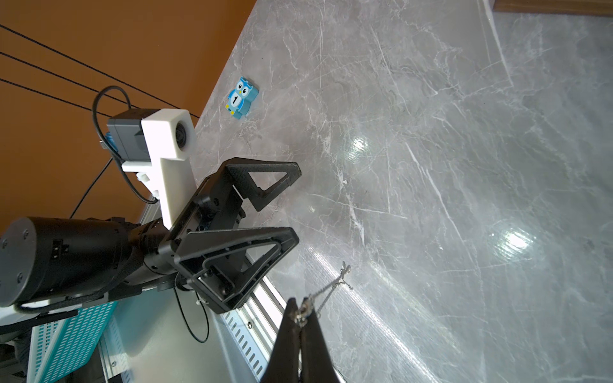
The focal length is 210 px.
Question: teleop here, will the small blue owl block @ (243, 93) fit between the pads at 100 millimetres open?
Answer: yes

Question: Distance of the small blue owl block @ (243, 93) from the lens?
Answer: 16.9 inches

